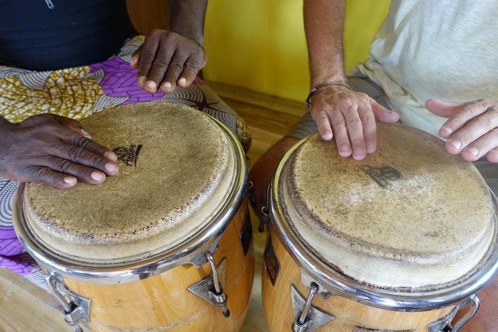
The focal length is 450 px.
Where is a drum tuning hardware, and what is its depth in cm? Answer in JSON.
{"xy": [213, 286], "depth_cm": 57.0}
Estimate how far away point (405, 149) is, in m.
0.57
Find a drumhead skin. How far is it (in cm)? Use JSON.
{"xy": [141, 187], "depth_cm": 53.5}
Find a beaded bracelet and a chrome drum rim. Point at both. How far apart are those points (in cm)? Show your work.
Beaded bracelet: at (322, 85), depth ≈ 75.6 cm
Chrome drum rim: at (143, 265), depth ≈ 49.8 cm
Difference across the image ≈ 34.5 cm
Depth difference = 75.6 - 49.8 = 25.8 cm
Distance = √(difference across the image² + depth difference²) = √(34.5² + 25.8²) = 43.1 cm
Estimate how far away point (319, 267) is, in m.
0.49
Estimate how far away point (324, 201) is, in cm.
51.0
